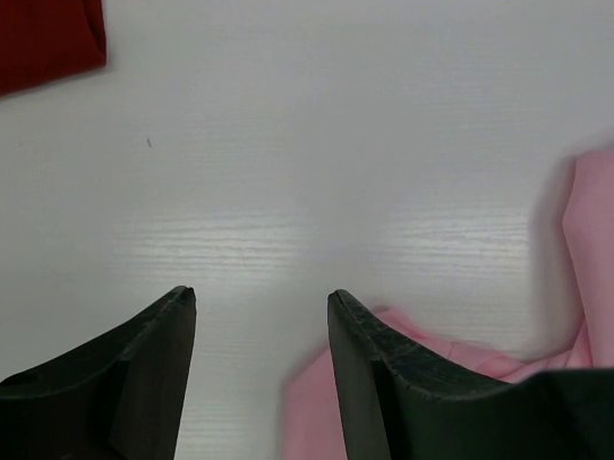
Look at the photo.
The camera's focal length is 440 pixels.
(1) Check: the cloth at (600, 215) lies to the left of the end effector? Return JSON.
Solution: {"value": false}
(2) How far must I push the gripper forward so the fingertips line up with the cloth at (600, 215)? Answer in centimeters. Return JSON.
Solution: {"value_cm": 10.8}
